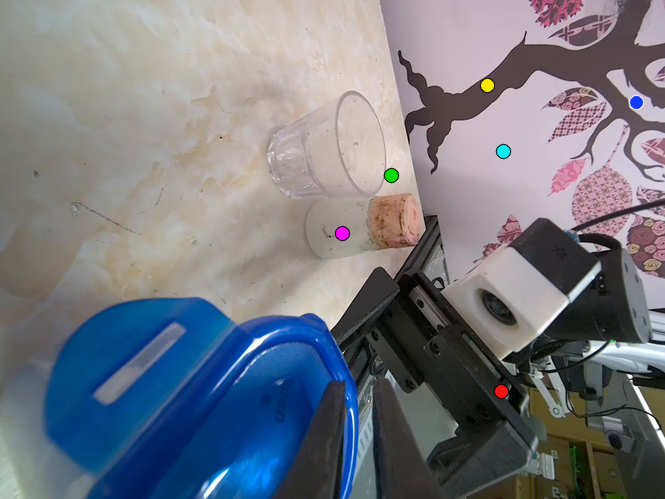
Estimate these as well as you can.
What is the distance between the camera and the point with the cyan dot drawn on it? It's 558 mm away.
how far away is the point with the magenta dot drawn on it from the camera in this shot I'd estimate 281 mm.
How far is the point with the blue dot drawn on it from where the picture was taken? Roughly 420 mm.
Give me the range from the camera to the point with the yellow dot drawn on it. Roughly 527 mm from the viewpoint.
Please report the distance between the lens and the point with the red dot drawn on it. About 162 mm.
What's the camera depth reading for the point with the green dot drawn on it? It's roughly 499 mm from the lens.
